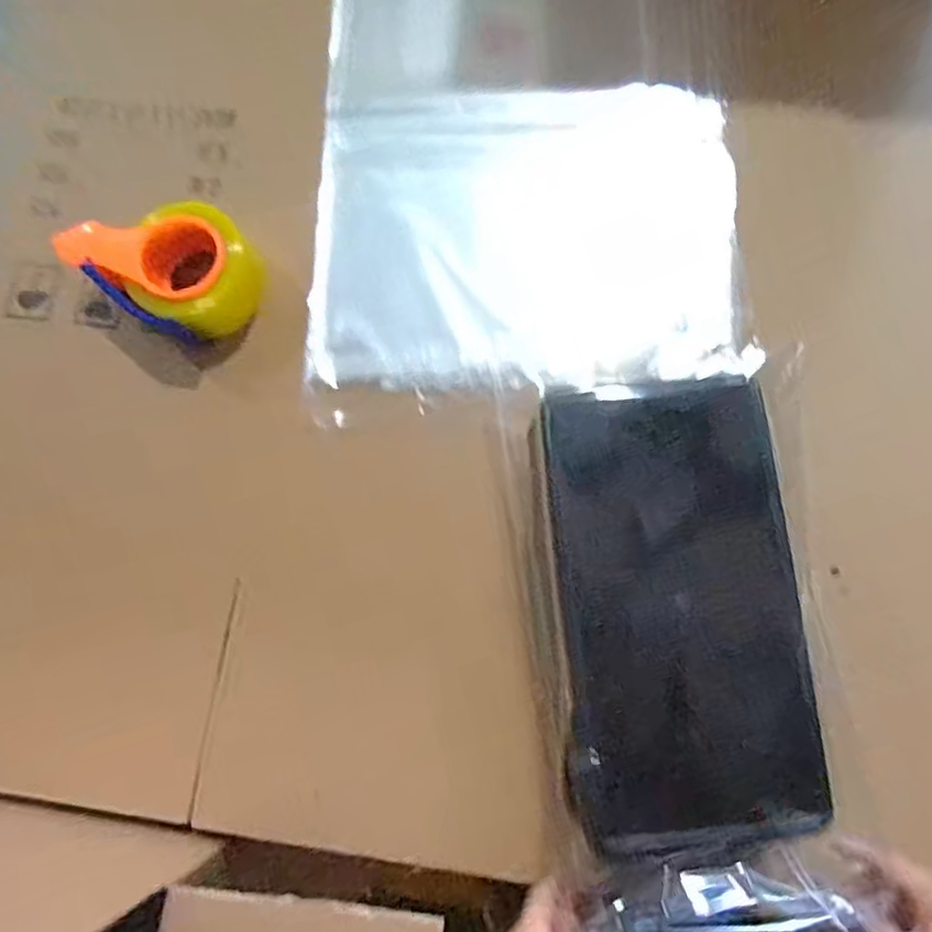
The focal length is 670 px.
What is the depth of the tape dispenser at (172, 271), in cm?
62.0
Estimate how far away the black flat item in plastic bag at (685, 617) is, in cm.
44.6
